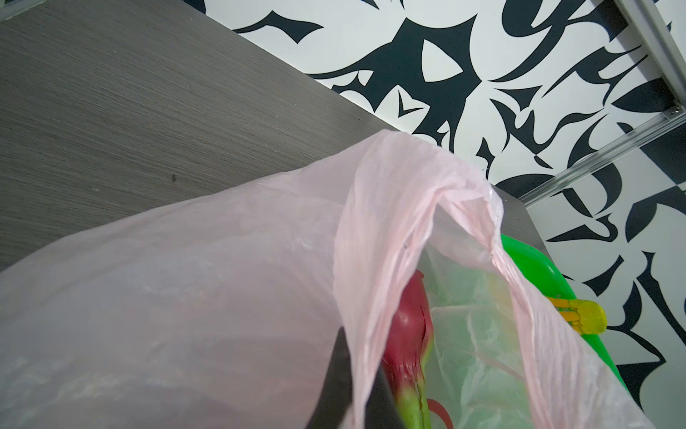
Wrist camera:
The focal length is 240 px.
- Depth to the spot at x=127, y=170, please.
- ~0.235 meters.
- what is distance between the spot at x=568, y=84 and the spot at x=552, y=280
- ~0.448 meters.
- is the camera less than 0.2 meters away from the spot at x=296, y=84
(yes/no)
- No.
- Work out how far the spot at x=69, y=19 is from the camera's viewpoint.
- ~0.283 meters.
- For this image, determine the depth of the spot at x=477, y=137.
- ~0.677 meters.
